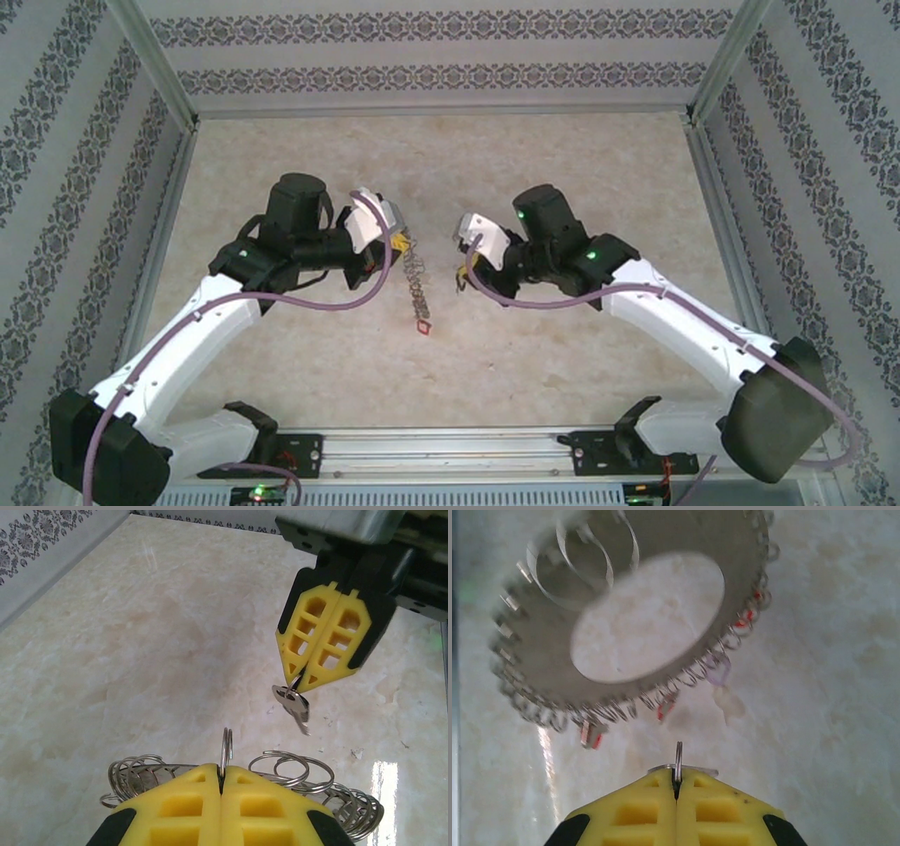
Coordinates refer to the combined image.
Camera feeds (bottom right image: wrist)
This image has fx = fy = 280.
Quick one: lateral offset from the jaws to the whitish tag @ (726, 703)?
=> right: 54 mm
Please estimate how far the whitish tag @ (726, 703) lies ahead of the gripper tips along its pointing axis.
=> around 185 mm
